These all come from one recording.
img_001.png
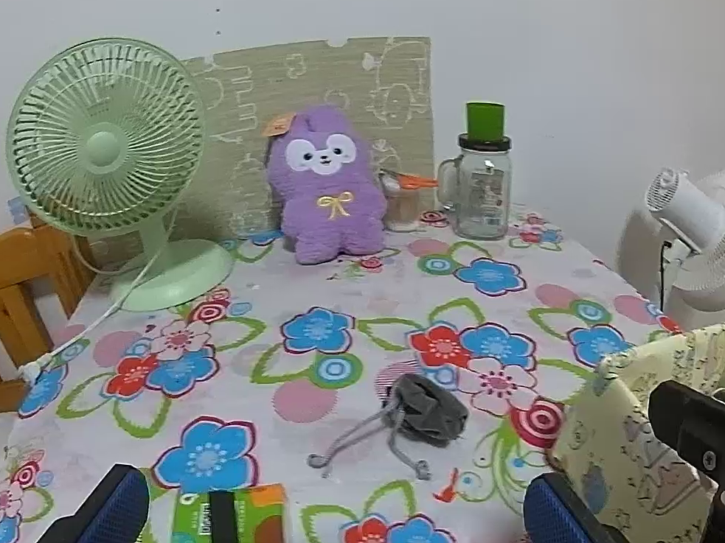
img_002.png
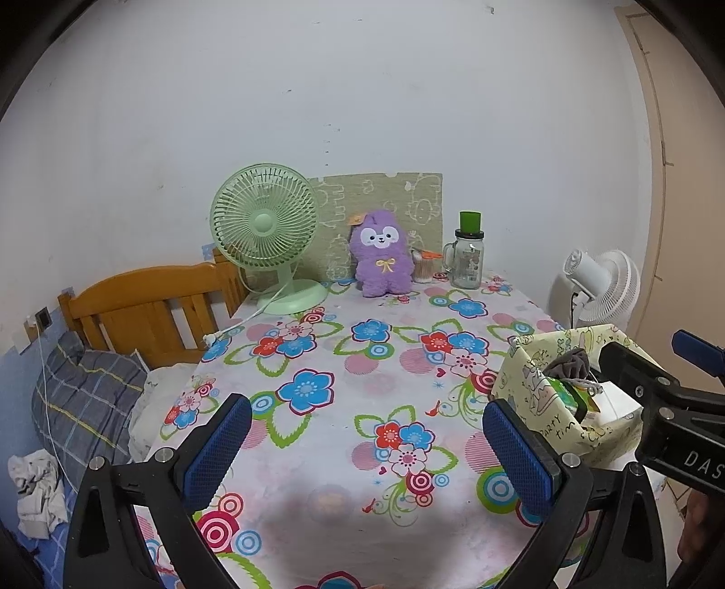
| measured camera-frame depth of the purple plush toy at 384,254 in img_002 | 0.636 metres. |
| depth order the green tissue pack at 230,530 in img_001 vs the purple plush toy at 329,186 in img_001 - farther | The purple plush toy. |
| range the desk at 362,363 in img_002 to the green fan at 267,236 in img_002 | 0.292 metres. |
